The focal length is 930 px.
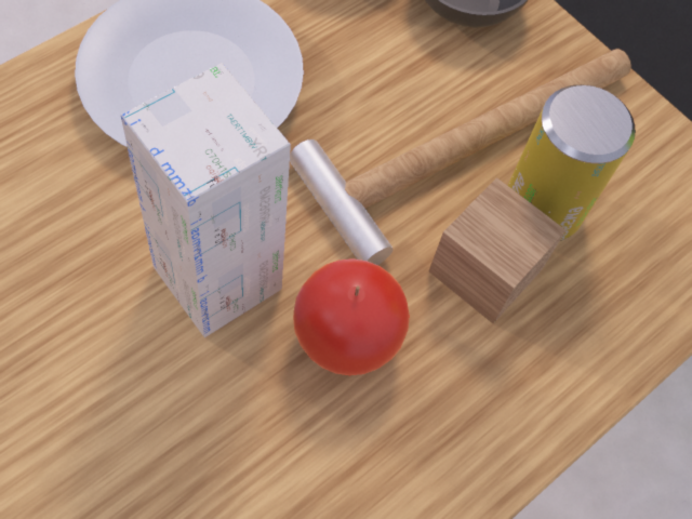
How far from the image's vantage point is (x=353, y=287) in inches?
24.39

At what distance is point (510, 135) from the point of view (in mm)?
780

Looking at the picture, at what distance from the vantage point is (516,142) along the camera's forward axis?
0.777m

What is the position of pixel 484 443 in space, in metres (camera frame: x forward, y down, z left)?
(0.656, 0.130, -0.098)

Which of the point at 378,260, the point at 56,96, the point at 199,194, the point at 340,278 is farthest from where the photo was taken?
the point at 56,96

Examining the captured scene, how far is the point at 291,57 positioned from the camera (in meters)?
0.774

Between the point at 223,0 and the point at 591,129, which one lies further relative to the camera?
the point at 223,0

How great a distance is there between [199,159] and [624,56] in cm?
44.2

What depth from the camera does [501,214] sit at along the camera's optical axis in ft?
2.194

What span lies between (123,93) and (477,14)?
30.1 cm

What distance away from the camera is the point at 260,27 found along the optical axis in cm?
79.1

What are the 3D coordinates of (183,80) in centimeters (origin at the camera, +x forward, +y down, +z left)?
(77.1, -14.8, 13.5)

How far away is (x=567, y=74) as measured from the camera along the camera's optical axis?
78.8 centimetres

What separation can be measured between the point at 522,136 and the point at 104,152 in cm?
34.3

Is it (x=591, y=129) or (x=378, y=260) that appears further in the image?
(x=378, y=260)

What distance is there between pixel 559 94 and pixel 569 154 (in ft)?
0.155

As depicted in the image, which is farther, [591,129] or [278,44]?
[278,44]

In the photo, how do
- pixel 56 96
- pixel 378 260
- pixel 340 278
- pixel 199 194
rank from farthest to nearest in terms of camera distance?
1. pixel 56 96
2. pixel 378 260
3. pixel 340 278
4. pixel 199 194

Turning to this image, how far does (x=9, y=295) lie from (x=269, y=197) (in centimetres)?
23.8

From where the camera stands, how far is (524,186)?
2.273 feet

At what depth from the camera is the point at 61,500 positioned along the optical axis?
0.613 metres

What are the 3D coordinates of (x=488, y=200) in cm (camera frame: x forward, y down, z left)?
(67.3, -4.3, -10.3)

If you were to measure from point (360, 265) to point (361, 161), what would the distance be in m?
0.146
